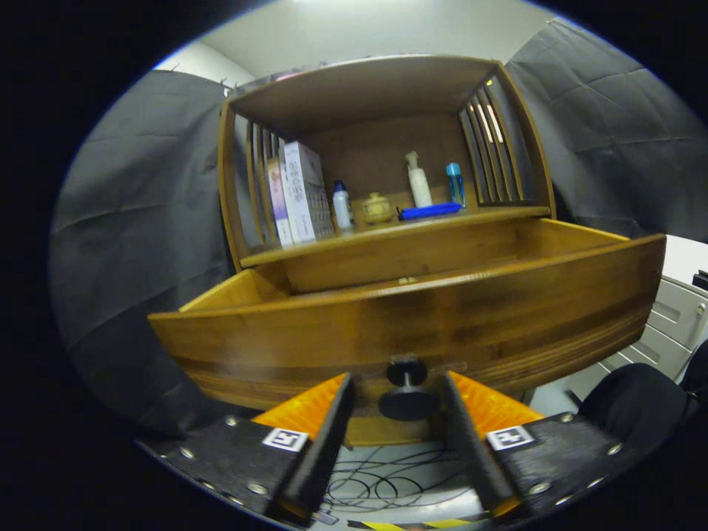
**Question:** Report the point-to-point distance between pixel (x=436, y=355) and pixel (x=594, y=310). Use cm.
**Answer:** 13.2 cm

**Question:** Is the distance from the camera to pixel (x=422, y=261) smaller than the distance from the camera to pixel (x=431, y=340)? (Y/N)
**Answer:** N

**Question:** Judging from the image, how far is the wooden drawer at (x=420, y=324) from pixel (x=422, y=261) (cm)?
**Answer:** 32.2 cm

